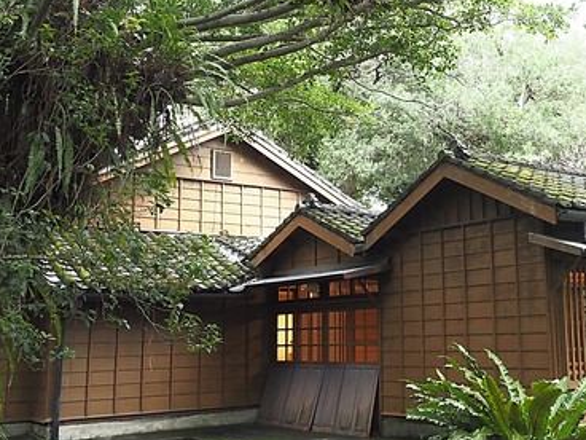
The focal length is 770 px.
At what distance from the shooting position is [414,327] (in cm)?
1051

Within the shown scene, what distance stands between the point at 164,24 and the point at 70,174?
150cm

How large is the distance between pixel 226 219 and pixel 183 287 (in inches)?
326

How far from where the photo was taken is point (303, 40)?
9.26 metres

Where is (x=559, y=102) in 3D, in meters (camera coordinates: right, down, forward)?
(7.88, -3.45, 21.74)

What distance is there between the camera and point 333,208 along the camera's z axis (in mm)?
13408

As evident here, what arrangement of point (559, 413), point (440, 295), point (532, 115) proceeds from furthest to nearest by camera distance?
point (532, 115), point (440, 295), point (559, 413)

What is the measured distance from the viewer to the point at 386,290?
11123mm

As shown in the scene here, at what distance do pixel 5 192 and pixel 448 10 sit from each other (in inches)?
248

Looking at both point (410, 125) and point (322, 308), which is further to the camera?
point (410, 125)

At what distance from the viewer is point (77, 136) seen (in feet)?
22.7

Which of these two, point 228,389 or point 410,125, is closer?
point 228,389

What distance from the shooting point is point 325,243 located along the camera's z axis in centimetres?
1259

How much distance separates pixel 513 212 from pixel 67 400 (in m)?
7.81

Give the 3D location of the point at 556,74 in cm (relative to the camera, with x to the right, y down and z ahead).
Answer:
(793, -438, 2208)

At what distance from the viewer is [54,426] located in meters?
12.7

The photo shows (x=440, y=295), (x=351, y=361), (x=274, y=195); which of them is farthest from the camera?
(x=274, y=195)

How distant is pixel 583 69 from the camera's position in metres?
22.7

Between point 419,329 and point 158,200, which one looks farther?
point 419,329

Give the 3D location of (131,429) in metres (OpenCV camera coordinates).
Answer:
(-2.59, 3.40, 13.30)

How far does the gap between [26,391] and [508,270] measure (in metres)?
8.45

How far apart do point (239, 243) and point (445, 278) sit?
597 cm

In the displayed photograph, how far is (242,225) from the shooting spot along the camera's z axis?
15.7 meters
